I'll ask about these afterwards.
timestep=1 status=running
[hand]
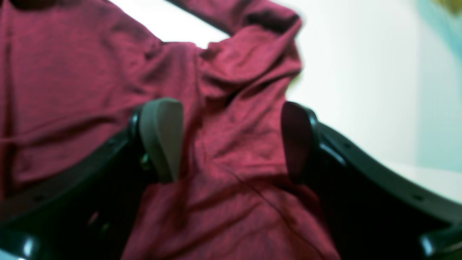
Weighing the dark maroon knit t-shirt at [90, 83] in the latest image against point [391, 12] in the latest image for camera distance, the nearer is the dark maroon knit t-shirt at [90, 83] in the latest image.
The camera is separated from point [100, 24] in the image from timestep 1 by 0.144 metres.
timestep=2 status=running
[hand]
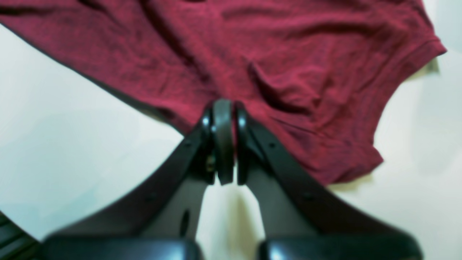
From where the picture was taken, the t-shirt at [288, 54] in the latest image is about 0.191 metres away.
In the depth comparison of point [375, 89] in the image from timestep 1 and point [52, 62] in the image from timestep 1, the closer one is point [52, 62] in the image from timestep 1.
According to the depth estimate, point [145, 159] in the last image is 0.160 metres from the camera.
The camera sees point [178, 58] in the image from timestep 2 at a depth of 0.170 metres.
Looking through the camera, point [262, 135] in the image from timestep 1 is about 0.155 metres away.
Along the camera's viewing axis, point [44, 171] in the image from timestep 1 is 0.099 metres out.
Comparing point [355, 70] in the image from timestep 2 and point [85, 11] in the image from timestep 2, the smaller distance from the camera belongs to point [85, 11] in the image from timestep 2.
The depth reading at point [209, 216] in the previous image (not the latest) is 0.128 metres.
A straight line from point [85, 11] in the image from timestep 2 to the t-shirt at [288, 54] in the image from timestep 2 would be 0.181 metres long.
